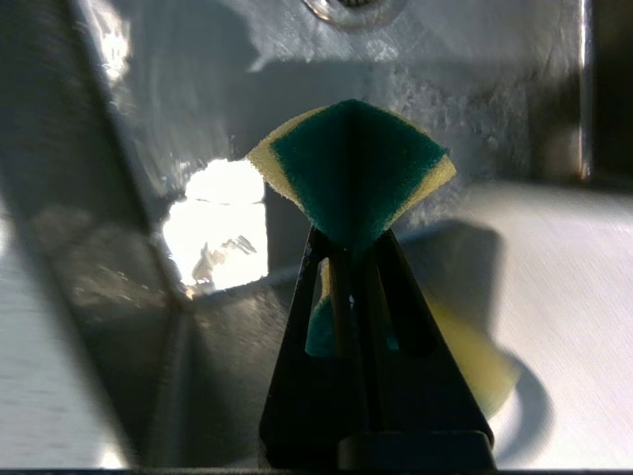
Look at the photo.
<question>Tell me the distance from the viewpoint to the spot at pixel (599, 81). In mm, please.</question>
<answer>455 millimeters</answer>
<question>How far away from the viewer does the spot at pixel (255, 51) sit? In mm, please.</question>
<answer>389 millimeters</answer>
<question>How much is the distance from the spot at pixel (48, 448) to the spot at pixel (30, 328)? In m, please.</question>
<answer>0.061 meters</answer>
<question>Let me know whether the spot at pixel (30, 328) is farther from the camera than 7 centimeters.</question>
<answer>Yep</answer>
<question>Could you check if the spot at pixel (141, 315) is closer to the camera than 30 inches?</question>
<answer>Yep</answer>
